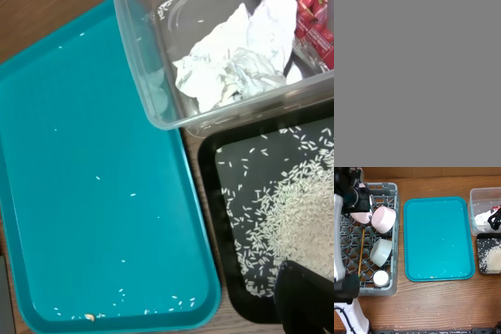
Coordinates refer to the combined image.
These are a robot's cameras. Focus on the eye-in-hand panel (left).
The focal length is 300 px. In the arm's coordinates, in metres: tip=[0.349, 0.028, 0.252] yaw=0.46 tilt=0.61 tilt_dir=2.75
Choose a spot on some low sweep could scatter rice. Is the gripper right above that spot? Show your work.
Low sweep could scatter rice: at (318, 213)
Spot straight below the gripper: (229, 203)
Error right in the picture ≈ 0.081 m
Error up in the picture ≈ -0.005 m
Picture right, in the arm's axes = (cos(yaw), sin(yaw)) = (cos(0.46), sin(0.46)) = (0.896, 0.444)
Picture up, in the arm's axes = (-sin(yaw), cos(yaw)) = (-0.444, 0.896)
Move = error right × picture right + error up × picture up = 0.081 × (0.896, 0.444) + (-0.005) × (-0.444, 0.896) = (0.075, 0.031) m
Goal = tip + move = (0.349, 0.028) + (0.075, 0.031) = (0.424, 0.059) m
Distance to move = √(0.075² + 0.031²) = 0.081 m
Lined up (within 0.02 m)? 0.081 ≥ 0.02, so no
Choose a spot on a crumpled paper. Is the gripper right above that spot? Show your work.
Crumpled paper: at (230, 65)
Spot straight below the gripper: (229, 203)
Error right in the picture ≈ 0.004 m
Error up in the picture ≈ 0.137 m
Picture right, in the arm's axes = (cos(yaw), sin(yaw)) = (cos(0.46), sin(0.46)) = (0.896, 0.444)
Picture up, in the arm's axes = (-sin(yaw), cos(yaw)) = (-0.444, 0.896)
Move = error right × picture right + error up × picture up = 0.004 × (0.896, 0.444) + 0.137 × (-0.444, 0.896) = (-0.057, 0.125) m
Goal = tip + move = (0.349, 0.028) + (-0.057, 0.125) = (0.292, 0.153) m
Distance to move = √((-0.057)² + 0.125²) = 0.137 m
Lined up (within 0.02 m)? 0.137 ≥ 0.02, so no
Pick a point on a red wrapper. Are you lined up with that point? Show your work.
Red wrapper: at (318, 32)
Spot straight below the gripper: (229, 203)
Error right in the picture ≈ 0.078 m
Error up in the picture ≈ 0.155 m
Picture right, in the arm's axes = (cos(yaw), sin(yaw)) = (cos(0.46), sin(0.46)) = (0.896, 0.444)
Picture up, in the arm's axes = (-sin(yaw), cos(yaw)) = (-0.444, 0.896)
Move = error right × picture right + error up × picture up = 0.078 × (0.896, 0.444) + 0.155 × (-0.444, 0.896) = (0.001, 0.174) m
Goal = tip + move = (0.349, 0.028) + (0.001, 0.174) = (0.350, 0.202) m
Distance to move = √(0.001² + 0.174²) = 0.174 m
Lined up (within 0.02 m)? 0.174 ≥ 0.02, so no
